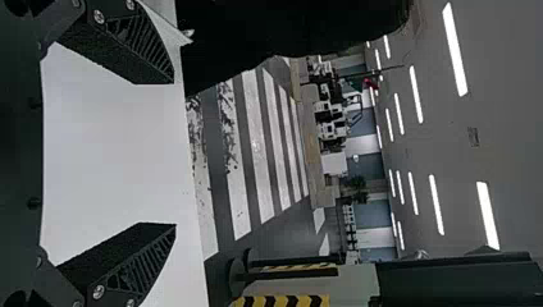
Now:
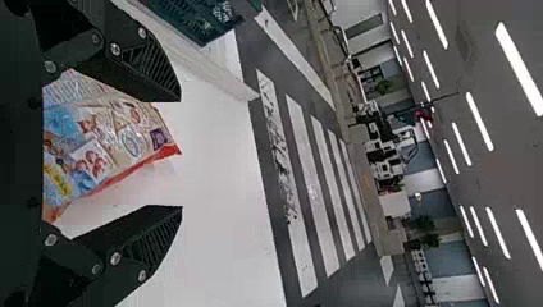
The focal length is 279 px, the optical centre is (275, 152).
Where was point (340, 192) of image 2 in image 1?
[283, 148]
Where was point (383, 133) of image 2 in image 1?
[333, 95]
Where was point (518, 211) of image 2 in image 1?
[430, 177]
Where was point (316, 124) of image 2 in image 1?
[268, 79]
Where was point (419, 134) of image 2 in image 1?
[365, 101]
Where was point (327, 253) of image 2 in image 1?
[263, 203]
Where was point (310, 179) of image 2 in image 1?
[255, 133]
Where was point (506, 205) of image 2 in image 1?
[424, 172]
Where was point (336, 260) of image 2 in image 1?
[271, 209]
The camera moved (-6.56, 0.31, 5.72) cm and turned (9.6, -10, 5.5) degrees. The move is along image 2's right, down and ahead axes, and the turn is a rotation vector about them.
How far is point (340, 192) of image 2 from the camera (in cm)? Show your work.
In image 1: (283, 148)
Lens distortion: small
Without the rotation = (283, 148) rotated by (-9.6, 10, -5.5) degrees = (335, 192)
Shift in x = 335 - 340 = -5 px, too small to triangulate
Estimated depth ≈ 460.8 cm
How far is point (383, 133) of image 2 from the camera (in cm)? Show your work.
In image 1: (333, 95)
Lens distortion: small
Without the rotation = (333, 95) rotated by (-9.6, 10, -5.5) degrees = (381, 133)
Shift in x = 381 - 383 = -2 px, too small to triangulate
Estimated depth ≈ 967.1 cm
